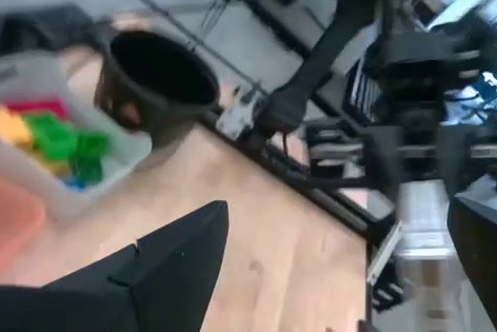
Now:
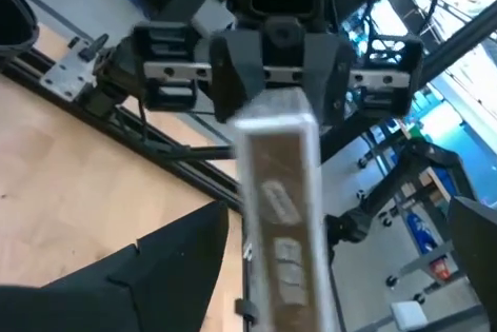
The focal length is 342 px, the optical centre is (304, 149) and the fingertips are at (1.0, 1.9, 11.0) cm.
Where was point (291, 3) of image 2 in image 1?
[421, 95]
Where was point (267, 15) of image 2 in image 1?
[404, 106]
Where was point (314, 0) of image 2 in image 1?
[439, 92]
